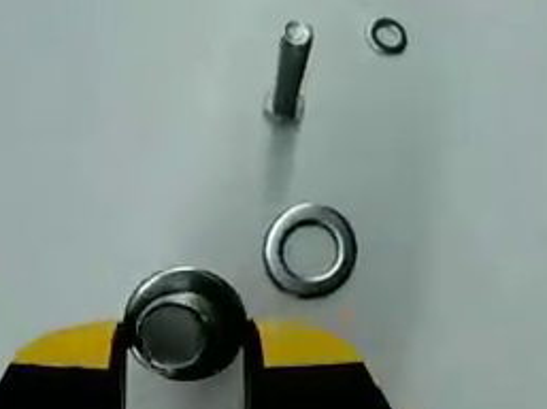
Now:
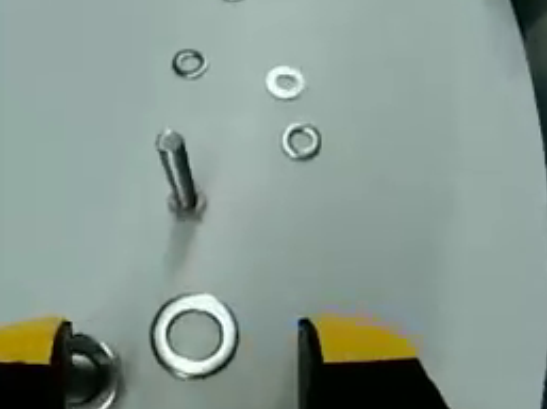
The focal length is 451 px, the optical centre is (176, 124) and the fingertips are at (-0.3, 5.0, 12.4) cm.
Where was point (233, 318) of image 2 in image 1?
[348, 228]
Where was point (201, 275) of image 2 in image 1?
[306, 186]
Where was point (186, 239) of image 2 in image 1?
[287, 148]
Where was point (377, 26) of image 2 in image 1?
out of view
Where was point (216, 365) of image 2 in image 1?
[335, 280]
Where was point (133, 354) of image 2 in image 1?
[244, 280]
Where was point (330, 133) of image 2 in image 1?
[414, 26]
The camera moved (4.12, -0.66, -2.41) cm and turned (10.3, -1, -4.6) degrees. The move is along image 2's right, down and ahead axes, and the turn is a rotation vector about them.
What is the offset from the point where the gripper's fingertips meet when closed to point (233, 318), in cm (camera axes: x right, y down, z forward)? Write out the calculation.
Same point in image 1: (348, 228)
Lens distortion: large, but it mostly cancels out here
With the camera's turn undone = (348, 228) rotated by (-10.3, 1, 4.6) degrees = (356, 334)
Parallax in x = 356 - 233 = 123 px
Pixels from centre = 356 - 176 = 180 px
Depth = (focal length * move right - pixels from centre * move ahead) / parallax = (451 * 4.12 - 180 * (-2.41)) / 123 = (1858.12 - (-433.8)) / 123 = 2291.92 / 123 = 18.6 cm
Right of the camera ≈ 2.5 cm
Down from the camera ≈ 8.6 cm
From the fingertips = (right, down, depth) - fingertips = (2.5, 8.6, 18.6) - (-0.3, 5.0, 12.4) = (2.8, 3.6, 6.2) cm
Would closing now pinch that exact spot? no
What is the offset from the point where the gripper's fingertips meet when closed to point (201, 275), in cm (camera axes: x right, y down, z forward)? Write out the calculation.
Same point in image 1: (306, 186)
Lens distortion: small
With the camera's turn undone = (306, 186) rotated by (-10.3, 1, 4.6) degrees = (312, 283)
Parallax in x = 312 - 201 = 111 px
Pixels from centre = 312 - 176 = 136 px
Depth = (focal length * move right - pixels from centre * move ahead) / parallax = (451 * 4.12 - 136 * (-2.41)) / 111 = (1858.12 - (-327.76)) / 111 = 2185.88 / 111 = 19.7 cm
Right of the camera ≈ 1.1 cm
Down from the camera ≈ 6.9 cm
From the fingertips = (right, down, depth) - fingertips = (1.1, 6.9, 19.7) - (-0.3, 5.0, 12.4) = (1.4, 1.9, 7.3) cm
Would closing now pinch that exact spot? no
